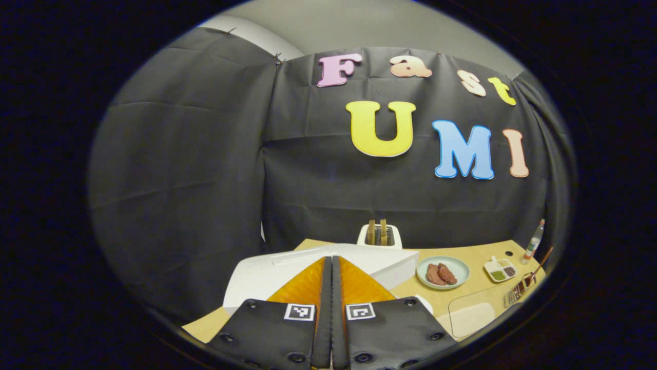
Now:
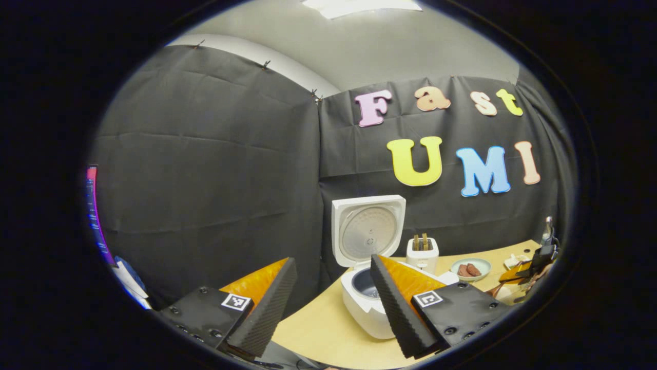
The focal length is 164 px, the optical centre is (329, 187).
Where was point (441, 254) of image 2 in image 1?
[405, 246]
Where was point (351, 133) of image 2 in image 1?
[307, 93]
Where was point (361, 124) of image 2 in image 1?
[320, 84]
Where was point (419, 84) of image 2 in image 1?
[398, 53]
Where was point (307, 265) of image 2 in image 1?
[245, 247]
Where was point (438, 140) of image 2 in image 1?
[411, 106]
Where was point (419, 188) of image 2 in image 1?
[382, 160]
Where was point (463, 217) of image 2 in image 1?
[435, 202]
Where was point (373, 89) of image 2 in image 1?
[343, 53]
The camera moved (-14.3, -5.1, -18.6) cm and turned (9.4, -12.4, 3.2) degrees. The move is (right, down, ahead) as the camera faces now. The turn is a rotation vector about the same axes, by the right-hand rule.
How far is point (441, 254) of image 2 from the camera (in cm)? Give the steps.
Same point in image 1: (405, 246)
Lens distortion: too large to triangulate
Estimated depth: about 74.7 cm
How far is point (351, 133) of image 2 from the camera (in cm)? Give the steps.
Same point in image 1: (307, 93)
Lens distortion: too large to triangulate
Estimated depth: about 118.0 cm
